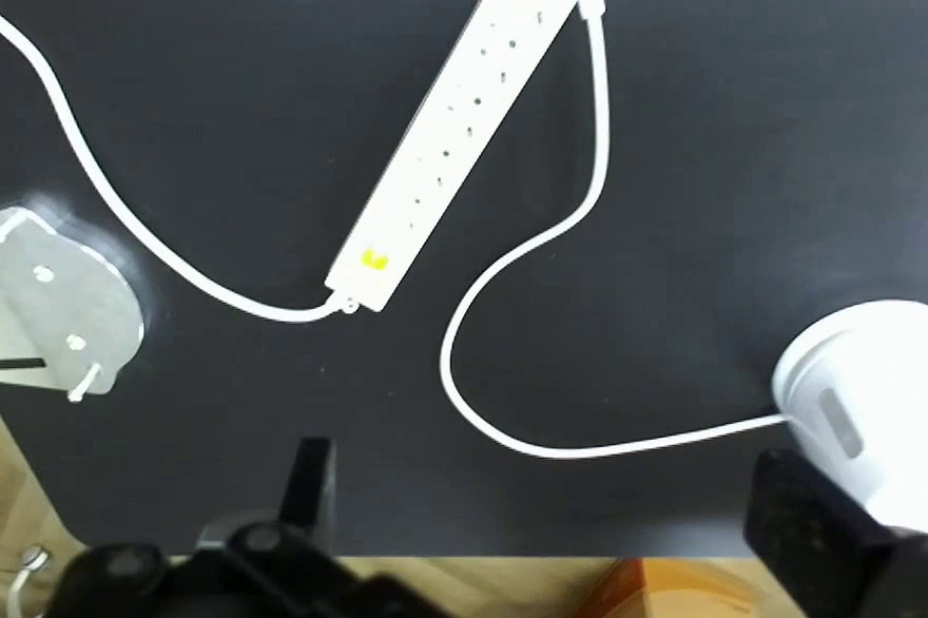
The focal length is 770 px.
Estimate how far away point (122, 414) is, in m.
0.77
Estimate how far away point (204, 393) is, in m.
0.74
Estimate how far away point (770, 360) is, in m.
0.63
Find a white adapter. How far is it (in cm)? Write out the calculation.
Pixel: (399, 223)
Endpoints: (412, 121), (476, 160)
Span in the image = √((476 - 412)² + (160 - 121)²) = 75 px
Real span ≈ 5.1 cm
Distance = focal length · real span / span in the image = 770 · 5.1 / 75 = 52.4 cm
